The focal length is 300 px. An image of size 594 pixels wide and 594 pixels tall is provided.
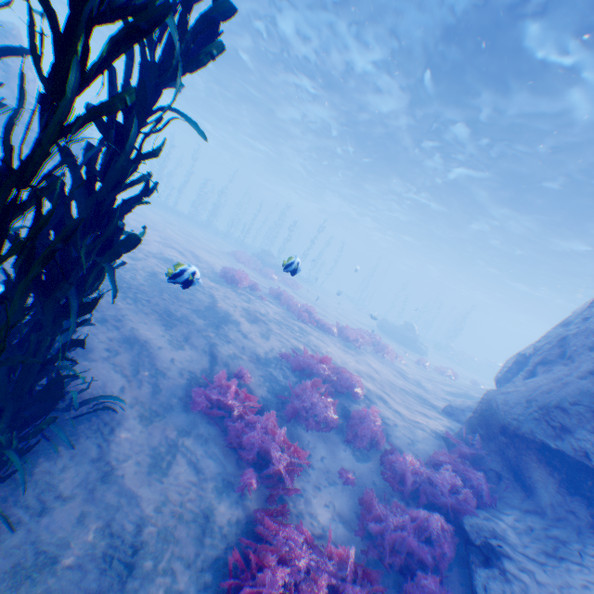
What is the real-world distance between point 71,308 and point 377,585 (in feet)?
18.4

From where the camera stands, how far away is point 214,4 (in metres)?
2.97

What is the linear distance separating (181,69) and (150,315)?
6316mm

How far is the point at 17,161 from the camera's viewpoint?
41.8 ft

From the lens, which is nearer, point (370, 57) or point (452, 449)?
point (452, 449)

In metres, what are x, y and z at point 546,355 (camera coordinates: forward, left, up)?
(8.75, -7.34, -1.71)

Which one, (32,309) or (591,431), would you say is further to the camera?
(591,431)

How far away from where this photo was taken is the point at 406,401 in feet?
34.7

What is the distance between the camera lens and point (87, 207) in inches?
110

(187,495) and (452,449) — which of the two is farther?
(452,449)

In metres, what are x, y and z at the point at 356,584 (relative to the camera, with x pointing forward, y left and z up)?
(4.46, -0.90, -4.32)

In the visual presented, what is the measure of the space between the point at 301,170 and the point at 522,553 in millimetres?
40490

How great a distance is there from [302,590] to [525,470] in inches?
218

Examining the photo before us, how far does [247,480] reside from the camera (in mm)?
5406

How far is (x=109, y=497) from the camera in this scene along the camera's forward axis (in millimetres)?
4133

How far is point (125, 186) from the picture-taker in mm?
2826

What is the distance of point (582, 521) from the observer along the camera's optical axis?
18.5ft

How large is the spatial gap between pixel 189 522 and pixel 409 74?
1831 cm

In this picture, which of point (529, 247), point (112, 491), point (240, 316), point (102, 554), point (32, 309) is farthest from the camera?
point (529, 247)

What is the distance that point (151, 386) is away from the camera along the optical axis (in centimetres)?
600

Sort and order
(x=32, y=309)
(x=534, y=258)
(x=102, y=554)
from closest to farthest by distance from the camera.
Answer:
(x=32, y=309), (x=102, y=554), (x=534, y=258)

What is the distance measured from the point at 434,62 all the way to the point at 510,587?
16.9 meters

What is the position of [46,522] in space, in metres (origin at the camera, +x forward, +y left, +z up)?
(3.54, 2.98, -2.68)
